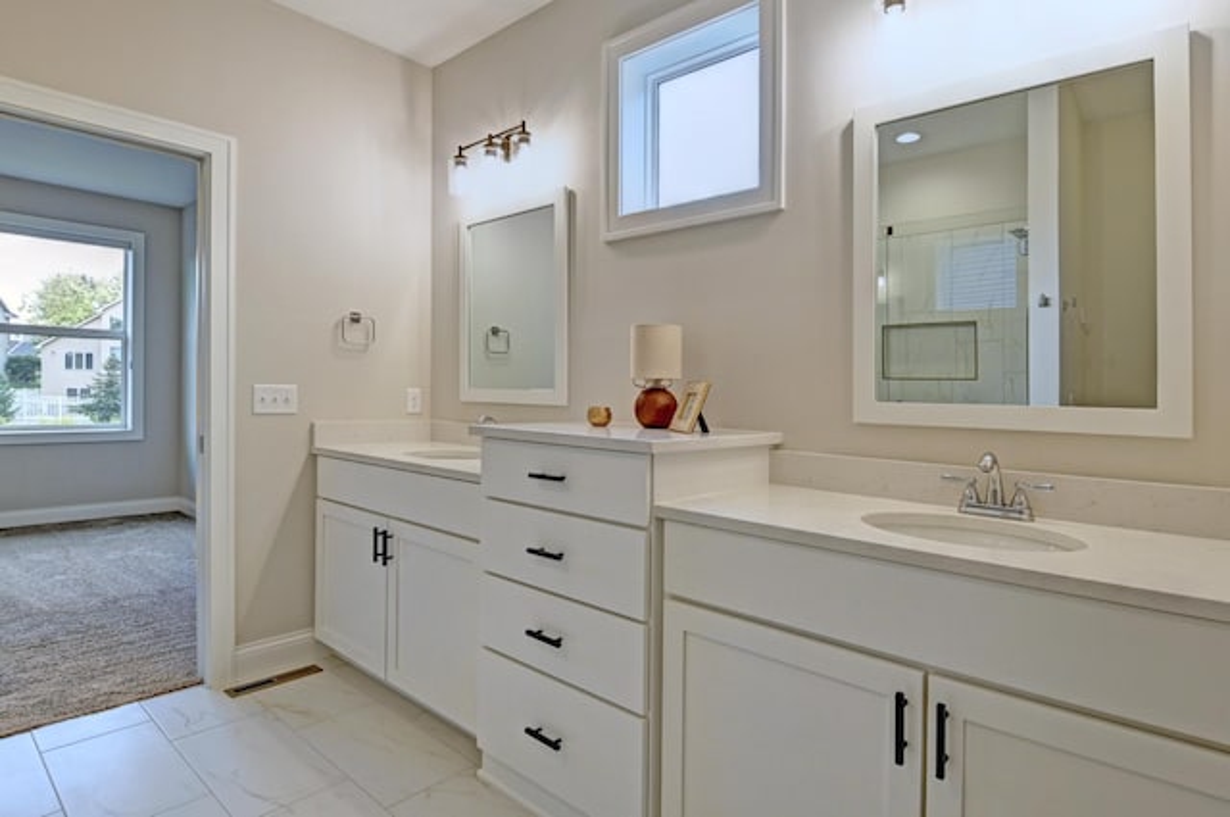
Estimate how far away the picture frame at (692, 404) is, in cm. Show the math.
Opposite edges: (690, 382), (690, 433)
True size: about 14.1 cm
Size in pixels = 433 - 382 = 51 px
Focal length: about 680 px
Distance from the camera = focal length * true size / size in pixels = 680 * 14.1 / 51 = 188.0 cm
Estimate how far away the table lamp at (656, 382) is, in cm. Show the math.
Opposite edges: (656, 324), (656, 429)
True size: about 30.7 cm
Size in pixels = 429 - 324 = 105 px
Distance from the camera = focal length * true size / size in pixels = 680 * 30.7 / 105 = 198.8 cm
